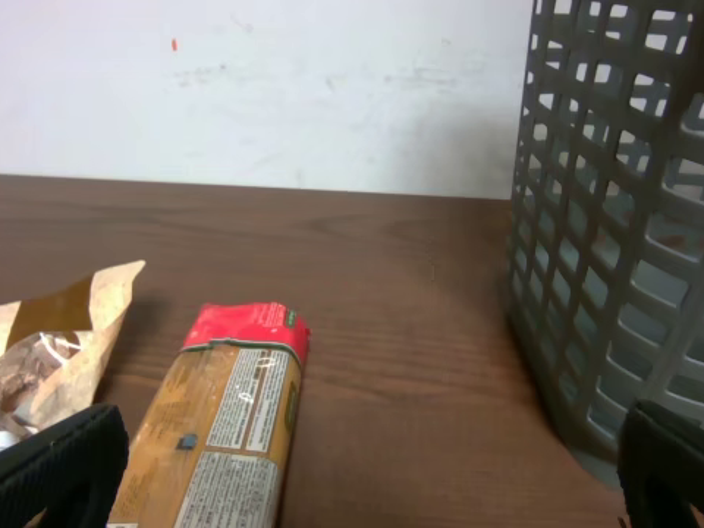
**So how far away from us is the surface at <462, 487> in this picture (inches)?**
About 10.7 inches from the camera.

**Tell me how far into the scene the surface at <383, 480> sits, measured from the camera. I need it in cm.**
Looks like 27.4 centimetres.

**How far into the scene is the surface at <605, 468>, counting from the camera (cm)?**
About 8.0 centimetres.

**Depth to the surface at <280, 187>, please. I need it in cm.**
Its depth is about 63.2 centimetres.

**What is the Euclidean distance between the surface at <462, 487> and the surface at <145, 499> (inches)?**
Close to 6.7 inches.

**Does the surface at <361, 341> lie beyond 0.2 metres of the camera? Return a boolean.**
true

